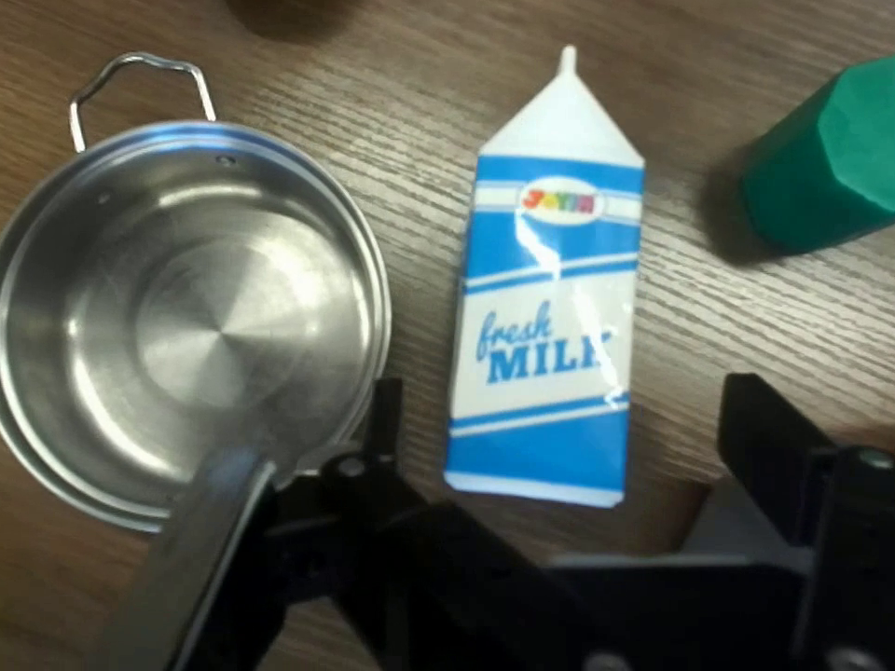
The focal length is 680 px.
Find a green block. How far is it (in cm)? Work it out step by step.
Position in the image: (872, 155)
Edge pixels: (832, 79), (887, 227)
Size in the image = sqrt((887 - 832)**2 + (227 - 79)**2) = 158 px
True size ~ 3.8 cm
Distance from the camera = focal length * true size / size in the image = 680 * 3.8 / 158 = 16.4 cm
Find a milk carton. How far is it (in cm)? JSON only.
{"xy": [548, 335], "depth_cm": 13.6}
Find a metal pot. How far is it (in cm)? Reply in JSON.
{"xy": [189, 307], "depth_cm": 19.4}
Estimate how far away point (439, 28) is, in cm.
20.9
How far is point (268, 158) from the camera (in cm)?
18.1
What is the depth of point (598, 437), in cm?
13.4
